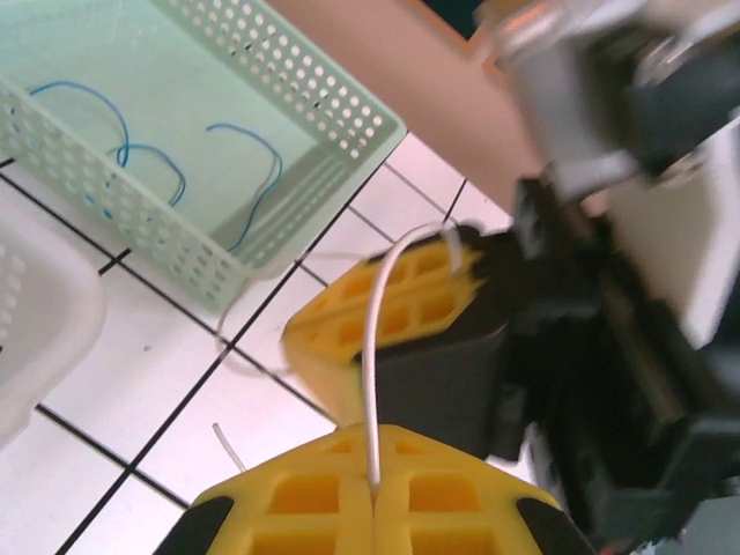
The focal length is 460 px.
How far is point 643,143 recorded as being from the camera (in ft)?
0.241

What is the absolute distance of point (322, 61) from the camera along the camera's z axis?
43.5 cm

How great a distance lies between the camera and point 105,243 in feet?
1.054

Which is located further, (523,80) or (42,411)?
(42,411)

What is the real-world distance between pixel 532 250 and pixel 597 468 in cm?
5.8

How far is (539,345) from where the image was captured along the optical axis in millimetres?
109

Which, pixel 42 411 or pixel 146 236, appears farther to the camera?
pixel 146 236

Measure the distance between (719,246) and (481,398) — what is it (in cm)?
6.0

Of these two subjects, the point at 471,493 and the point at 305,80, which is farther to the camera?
the point at 305,80

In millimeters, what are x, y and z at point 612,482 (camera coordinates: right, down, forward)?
(50, 42, 93)

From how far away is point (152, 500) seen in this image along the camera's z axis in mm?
261

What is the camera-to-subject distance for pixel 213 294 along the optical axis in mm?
312

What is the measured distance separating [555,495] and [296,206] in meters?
0.354

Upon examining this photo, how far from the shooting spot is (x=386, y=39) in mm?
592

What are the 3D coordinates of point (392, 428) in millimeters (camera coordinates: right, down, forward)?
(5, 29, 88)

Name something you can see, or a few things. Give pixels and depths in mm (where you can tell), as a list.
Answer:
- pale cable (372, 347)
- pale green basket (127, 202): 283 mm

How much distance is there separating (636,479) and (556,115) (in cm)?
7.4

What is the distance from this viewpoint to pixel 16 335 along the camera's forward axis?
232 millimetres
